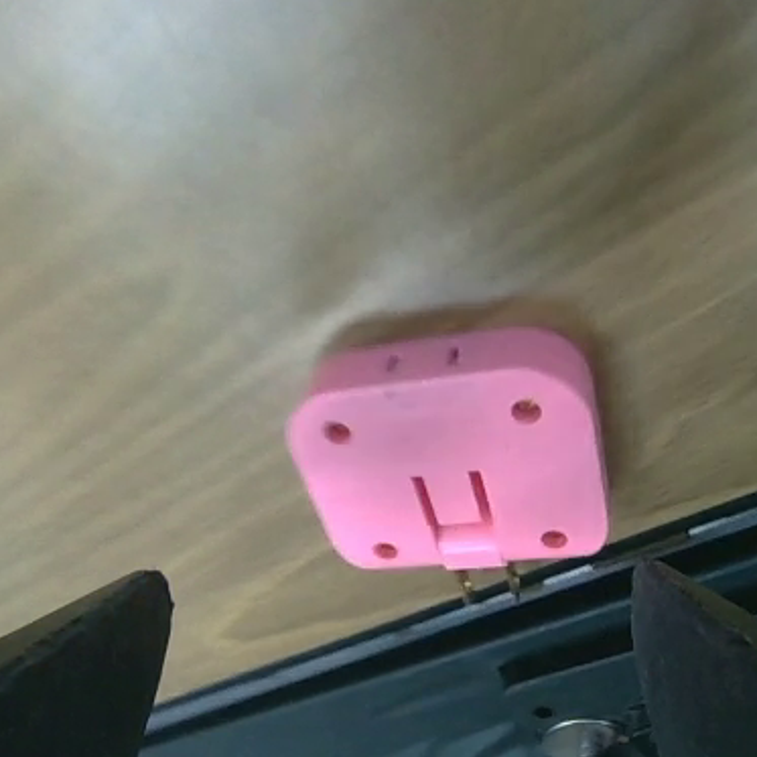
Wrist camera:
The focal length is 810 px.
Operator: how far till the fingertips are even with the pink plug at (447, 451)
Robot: 3.2 cm
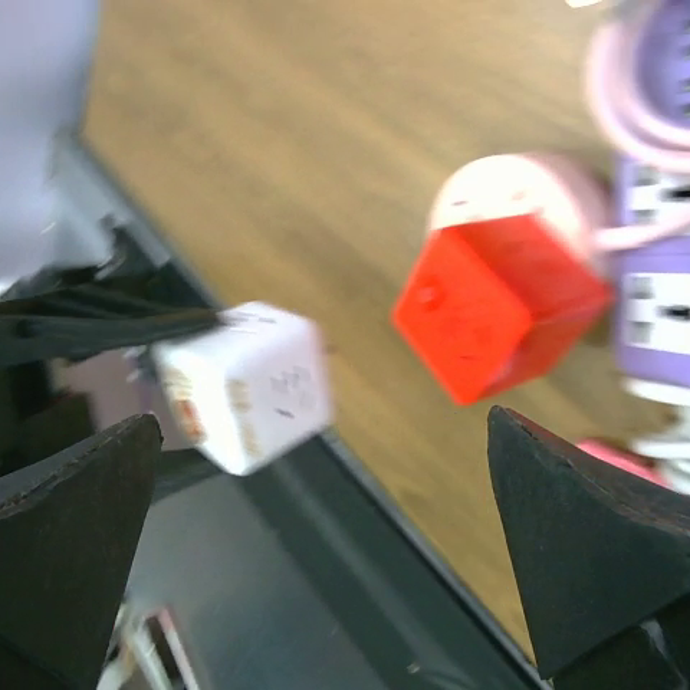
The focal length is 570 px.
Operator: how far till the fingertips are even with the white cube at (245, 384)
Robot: 5.7 cm
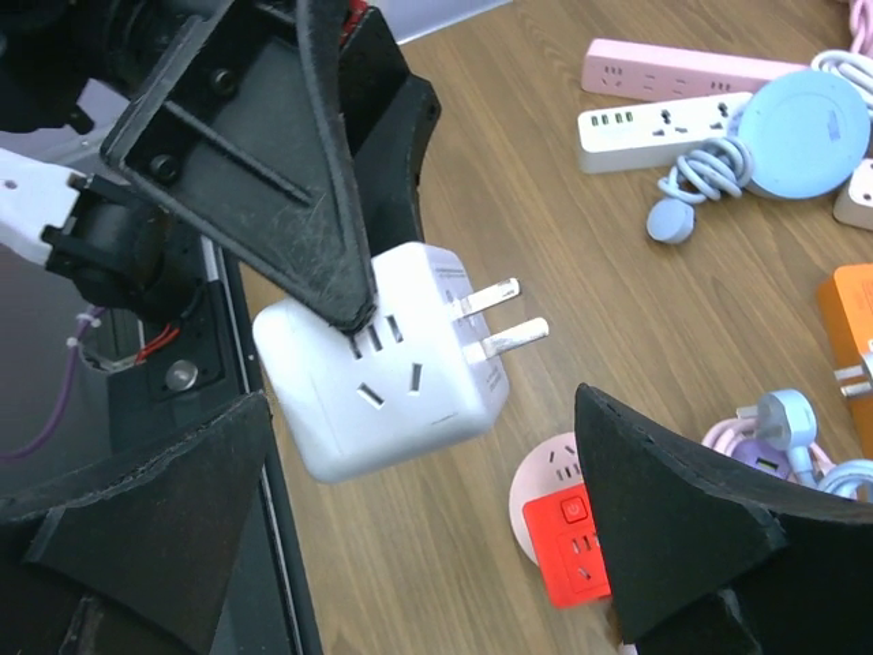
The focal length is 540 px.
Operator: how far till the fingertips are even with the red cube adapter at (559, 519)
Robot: 3.4 cm
